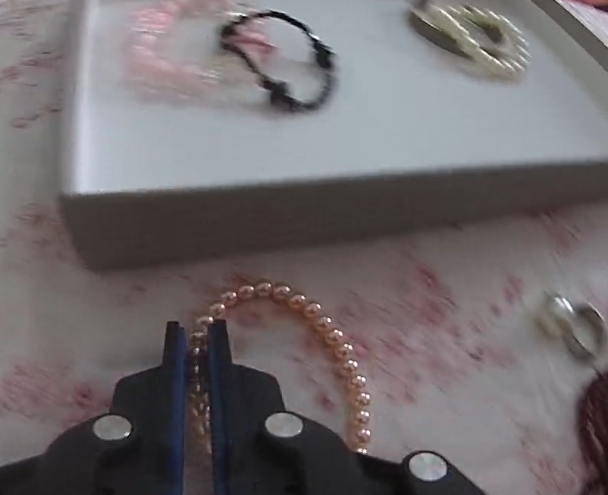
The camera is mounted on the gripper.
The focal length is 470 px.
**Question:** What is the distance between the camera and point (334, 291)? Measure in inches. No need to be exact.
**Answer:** 6

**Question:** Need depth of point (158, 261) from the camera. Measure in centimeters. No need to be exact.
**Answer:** 14

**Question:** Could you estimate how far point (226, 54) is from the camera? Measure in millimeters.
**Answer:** 193

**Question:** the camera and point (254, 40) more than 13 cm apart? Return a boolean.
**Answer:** True

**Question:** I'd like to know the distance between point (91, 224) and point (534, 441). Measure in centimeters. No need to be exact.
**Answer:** 15

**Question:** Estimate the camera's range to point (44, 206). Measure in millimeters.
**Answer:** 142

